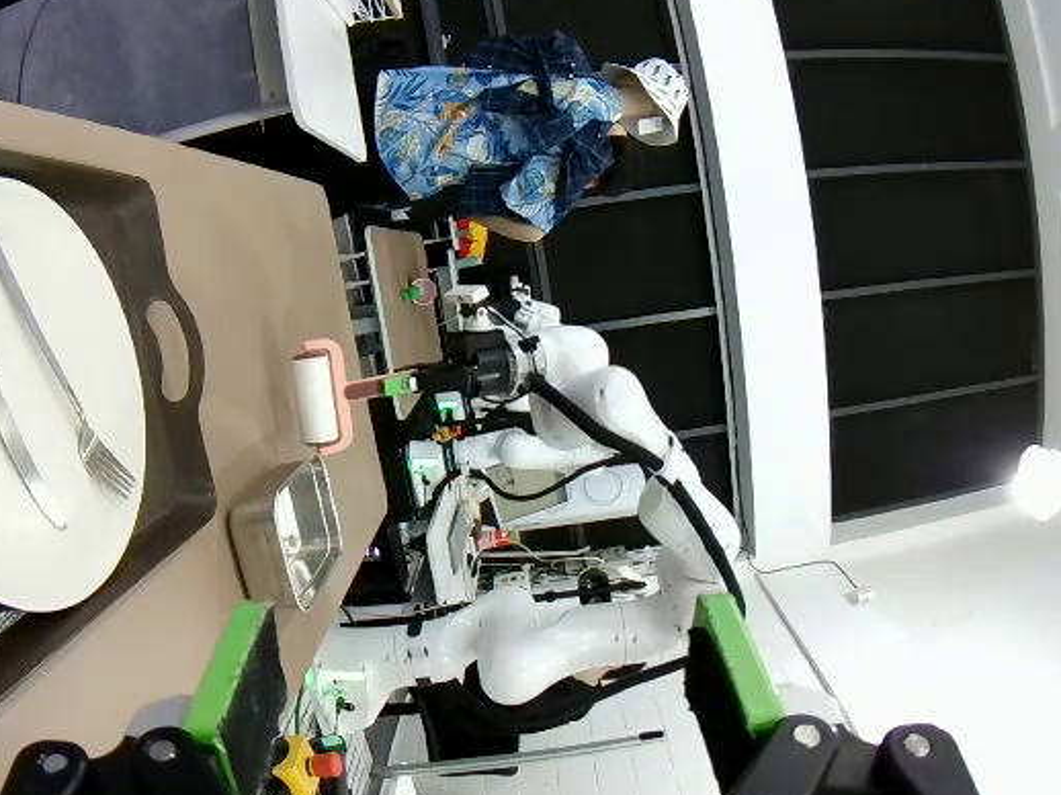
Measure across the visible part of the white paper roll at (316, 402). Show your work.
Actual span ≈ 9.7 cm
Edge pixels: (311, 358), (321, 443)
Apparent span = √((321 − 311)² + (443 − 358)²) = 86 px
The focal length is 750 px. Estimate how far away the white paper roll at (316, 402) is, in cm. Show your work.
Depth = focal length × actual span / apparent span = 750 × 9.7 / 86 = 84.6 cm
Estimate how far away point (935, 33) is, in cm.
409.9
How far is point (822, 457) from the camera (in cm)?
476.9
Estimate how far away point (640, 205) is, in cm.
469.8
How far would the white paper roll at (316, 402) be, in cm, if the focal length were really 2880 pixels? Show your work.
Depth = focal length × actual span / apparent span = 2880 × 9.7 / 86 = 324.8 cm
